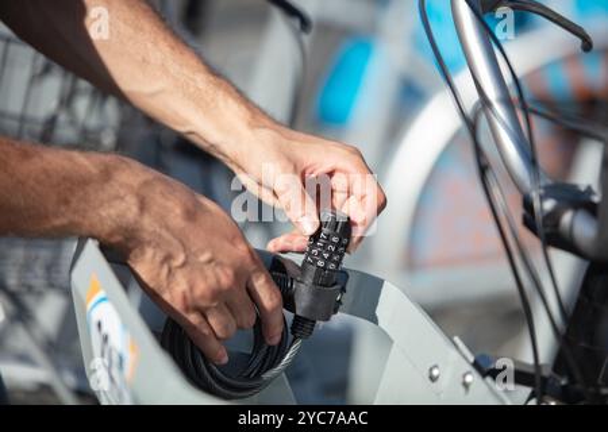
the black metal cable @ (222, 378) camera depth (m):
1.54
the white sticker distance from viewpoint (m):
1.45
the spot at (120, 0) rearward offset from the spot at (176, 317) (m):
0.45
